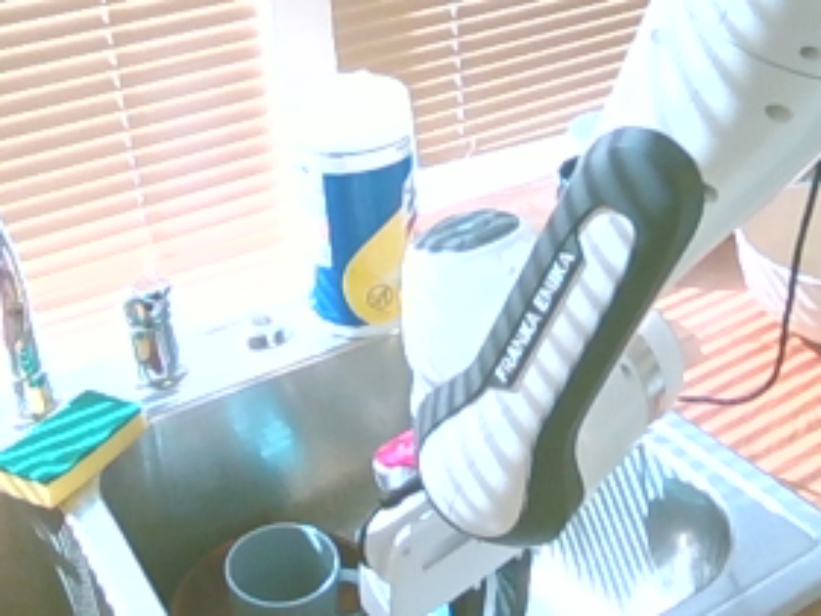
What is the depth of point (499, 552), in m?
0.788
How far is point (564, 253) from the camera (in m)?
0.538
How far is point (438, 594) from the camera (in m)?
0.755
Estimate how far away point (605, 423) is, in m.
0.617
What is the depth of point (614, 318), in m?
0.532
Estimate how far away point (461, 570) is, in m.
0.766
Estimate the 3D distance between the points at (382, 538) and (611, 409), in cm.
19.2
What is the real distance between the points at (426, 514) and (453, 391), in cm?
17.3
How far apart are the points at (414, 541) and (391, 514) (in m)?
0.022
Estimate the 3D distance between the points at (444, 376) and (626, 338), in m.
0.189
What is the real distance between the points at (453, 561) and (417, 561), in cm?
3.3
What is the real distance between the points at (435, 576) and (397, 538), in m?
0.050
